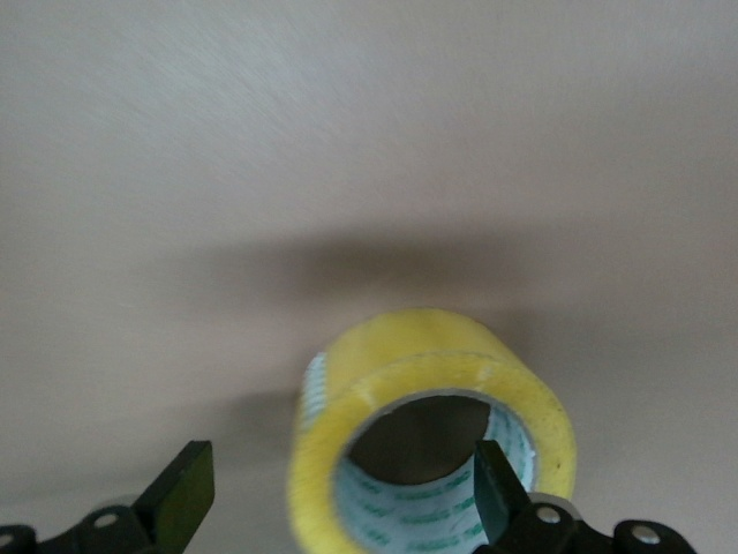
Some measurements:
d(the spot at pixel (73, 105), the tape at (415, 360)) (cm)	15.3
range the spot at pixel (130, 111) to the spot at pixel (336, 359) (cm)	12.0
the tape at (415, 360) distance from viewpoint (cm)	14.4
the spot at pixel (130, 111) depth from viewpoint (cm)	16.3
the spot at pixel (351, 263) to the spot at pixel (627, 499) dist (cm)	19.4
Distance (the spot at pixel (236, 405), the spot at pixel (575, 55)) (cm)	20.2
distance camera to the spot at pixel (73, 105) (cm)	16.1
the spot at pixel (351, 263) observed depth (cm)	18.6
